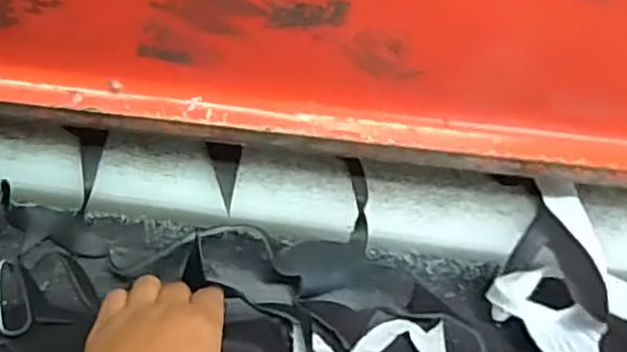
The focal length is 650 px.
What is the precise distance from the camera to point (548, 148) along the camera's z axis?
523 mm

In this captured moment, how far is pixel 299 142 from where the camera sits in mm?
475

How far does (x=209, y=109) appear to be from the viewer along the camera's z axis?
0.45 m

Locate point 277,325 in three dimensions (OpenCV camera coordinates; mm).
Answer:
(-29, 110, 486)

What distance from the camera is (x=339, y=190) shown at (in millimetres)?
525

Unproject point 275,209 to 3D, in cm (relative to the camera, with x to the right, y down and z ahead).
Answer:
(-3.2, 2.5, 50.4)

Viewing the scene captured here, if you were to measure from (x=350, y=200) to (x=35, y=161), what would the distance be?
0.794 feet

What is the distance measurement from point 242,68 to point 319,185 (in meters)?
0.13

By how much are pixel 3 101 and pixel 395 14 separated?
0.25 meters

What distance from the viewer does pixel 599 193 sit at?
59.8cm

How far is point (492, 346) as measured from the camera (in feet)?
1.79

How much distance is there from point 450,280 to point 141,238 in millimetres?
245

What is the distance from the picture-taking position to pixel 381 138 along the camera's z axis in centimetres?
48.5

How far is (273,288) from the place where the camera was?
50.8 centimetres

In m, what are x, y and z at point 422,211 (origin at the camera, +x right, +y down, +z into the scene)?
(0.077, 0.027, 0.542)

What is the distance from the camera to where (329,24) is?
0.40 metres

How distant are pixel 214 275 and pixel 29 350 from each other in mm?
147

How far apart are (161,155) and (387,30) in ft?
0.62
